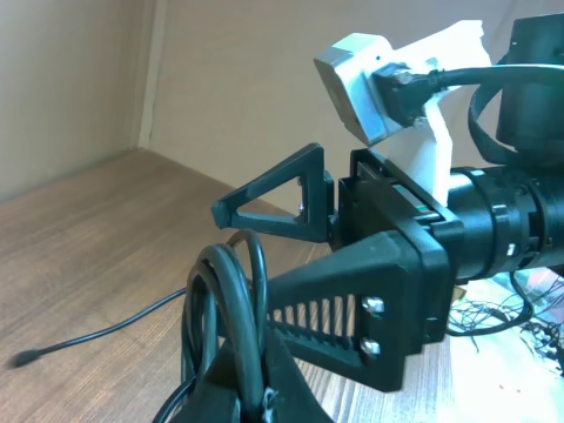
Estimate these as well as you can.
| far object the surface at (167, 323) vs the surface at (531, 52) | the surface at (167, 323) |
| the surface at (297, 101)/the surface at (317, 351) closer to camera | the surface at (317, 351) |
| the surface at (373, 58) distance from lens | 152mm |
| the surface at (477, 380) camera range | 1786mm |
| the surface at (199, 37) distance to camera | 808mm |
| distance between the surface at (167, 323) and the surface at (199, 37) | 603mm |
